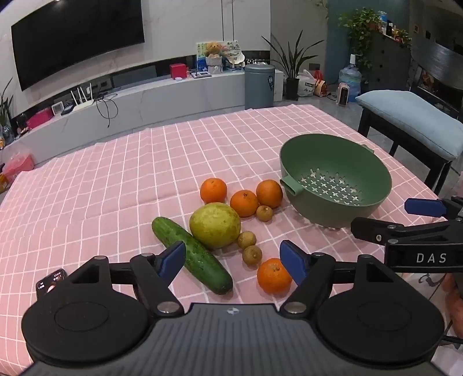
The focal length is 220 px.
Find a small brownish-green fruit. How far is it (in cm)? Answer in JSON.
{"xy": [246, 239], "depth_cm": 28.9}
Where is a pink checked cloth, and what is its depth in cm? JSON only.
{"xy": [95, 200], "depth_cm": 38.7}
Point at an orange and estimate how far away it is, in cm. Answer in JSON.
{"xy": [274, 278], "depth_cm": 23.3}
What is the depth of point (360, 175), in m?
0.352
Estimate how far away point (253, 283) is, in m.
0.262
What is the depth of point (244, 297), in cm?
24.8
